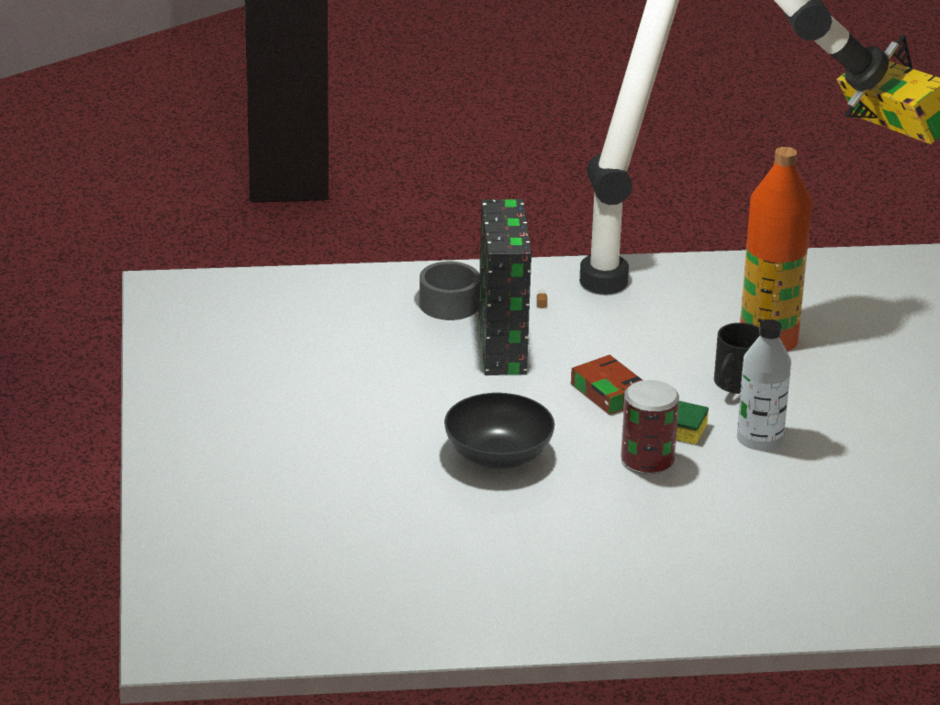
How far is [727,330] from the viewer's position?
3935 mm

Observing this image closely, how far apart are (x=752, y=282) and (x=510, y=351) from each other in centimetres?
36.5

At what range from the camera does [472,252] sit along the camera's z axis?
555.8 cm

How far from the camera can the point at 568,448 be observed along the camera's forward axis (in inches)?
149.35

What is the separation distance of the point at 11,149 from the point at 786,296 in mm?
2430

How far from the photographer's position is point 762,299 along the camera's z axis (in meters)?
3.97

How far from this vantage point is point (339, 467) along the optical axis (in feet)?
12.28

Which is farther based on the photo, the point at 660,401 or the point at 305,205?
the point at 305,205

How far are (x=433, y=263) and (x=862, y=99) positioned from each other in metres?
0.69

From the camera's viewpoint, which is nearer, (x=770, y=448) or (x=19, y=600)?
(x=770, y=448)

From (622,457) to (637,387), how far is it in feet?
0.34

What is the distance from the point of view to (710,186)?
5.81 meters

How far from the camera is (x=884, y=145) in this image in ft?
19.64

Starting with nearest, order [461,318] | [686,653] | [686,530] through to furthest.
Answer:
[686,653]
[686,530]
[461,318]

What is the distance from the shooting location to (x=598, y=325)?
406.7cm

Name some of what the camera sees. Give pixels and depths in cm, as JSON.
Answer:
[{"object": "bowl", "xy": [498, 429], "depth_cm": 381.4}]

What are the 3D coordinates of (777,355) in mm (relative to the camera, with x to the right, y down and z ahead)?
(419, 4, 3731)

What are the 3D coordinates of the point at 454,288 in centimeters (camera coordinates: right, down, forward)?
(-2.3, -9.6, 413.7)
